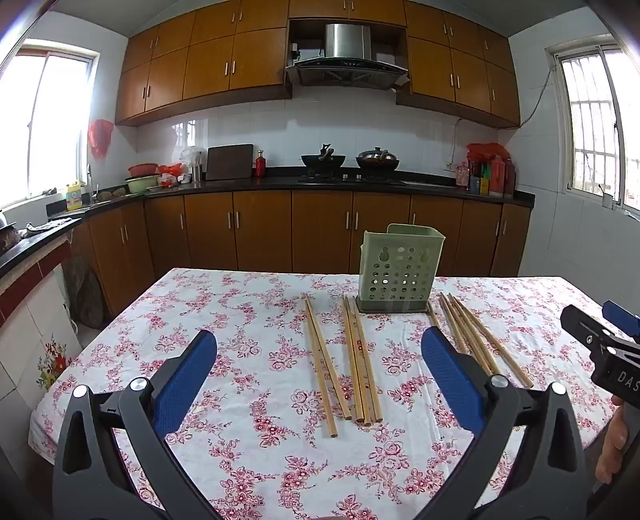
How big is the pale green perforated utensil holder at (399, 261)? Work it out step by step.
Physical size ≈ 15.3 cm
Edges: (396, 312), (404, 224)
Size in pixels = √((404 − 396)² + (312 − 224)²) = 88 px
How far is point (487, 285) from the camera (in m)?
0.50
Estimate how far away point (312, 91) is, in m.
1.68
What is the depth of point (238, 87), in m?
1.35
